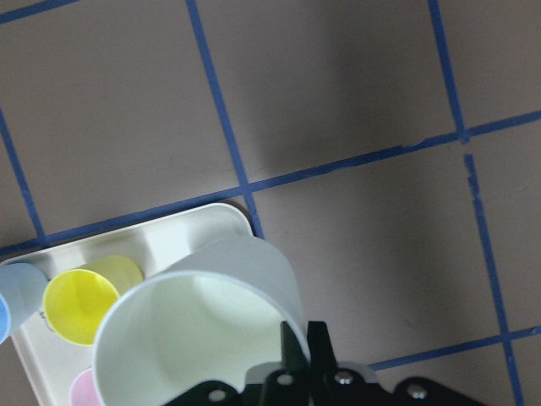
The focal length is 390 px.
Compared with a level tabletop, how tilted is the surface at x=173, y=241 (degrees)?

1

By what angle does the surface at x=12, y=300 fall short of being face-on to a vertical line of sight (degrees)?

83

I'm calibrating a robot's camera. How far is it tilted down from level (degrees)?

82

